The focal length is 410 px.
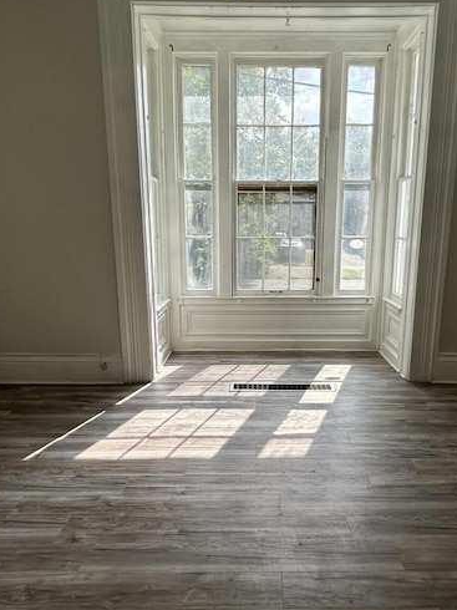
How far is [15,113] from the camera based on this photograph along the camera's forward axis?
3.20 meters

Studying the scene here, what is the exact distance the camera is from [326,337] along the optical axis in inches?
163

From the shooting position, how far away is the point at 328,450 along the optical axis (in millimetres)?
2363

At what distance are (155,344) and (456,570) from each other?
8.66 ft

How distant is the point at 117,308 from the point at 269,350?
5.10 ft

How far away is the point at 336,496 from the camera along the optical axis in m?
1.95

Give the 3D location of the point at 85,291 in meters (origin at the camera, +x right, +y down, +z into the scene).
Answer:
(-1.11, -0.09, 3.41)

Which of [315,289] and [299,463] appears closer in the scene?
[299,463]

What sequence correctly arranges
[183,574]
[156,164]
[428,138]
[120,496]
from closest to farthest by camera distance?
[183,574]
[120,496]
[428,138]
[156,164]

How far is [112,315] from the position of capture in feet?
11.3

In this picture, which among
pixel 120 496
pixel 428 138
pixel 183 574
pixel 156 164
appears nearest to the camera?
pixel 183 574

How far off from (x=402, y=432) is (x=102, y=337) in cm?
238

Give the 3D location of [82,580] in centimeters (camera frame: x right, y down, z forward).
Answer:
(-53, 103, 156)

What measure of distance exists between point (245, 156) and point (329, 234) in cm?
109

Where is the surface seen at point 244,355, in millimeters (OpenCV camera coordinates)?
(180, 504, 4027)

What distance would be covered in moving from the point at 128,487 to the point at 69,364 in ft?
5.45

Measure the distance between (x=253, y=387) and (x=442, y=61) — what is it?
279 cm

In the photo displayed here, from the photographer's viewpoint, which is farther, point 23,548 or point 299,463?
point 299,463

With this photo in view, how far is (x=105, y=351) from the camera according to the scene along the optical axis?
3.48 metres

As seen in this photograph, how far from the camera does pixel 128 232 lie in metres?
3.30

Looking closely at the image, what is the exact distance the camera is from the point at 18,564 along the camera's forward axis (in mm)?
1666

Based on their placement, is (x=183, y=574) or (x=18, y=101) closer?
(x=183, y=574)

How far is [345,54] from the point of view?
12.2 ft
